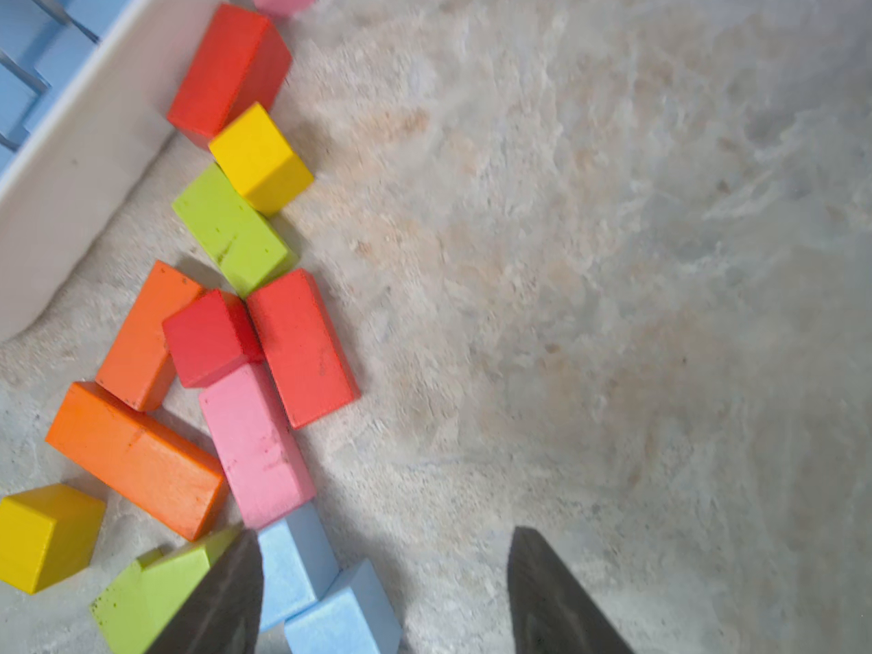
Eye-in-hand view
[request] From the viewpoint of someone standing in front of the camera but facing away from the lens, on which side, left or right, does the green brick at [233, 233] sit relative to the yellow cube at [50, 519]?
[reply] Right.
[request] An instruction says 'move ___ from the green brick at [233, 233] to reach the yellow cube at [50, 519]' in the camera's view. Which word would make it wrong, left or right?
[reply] Right.
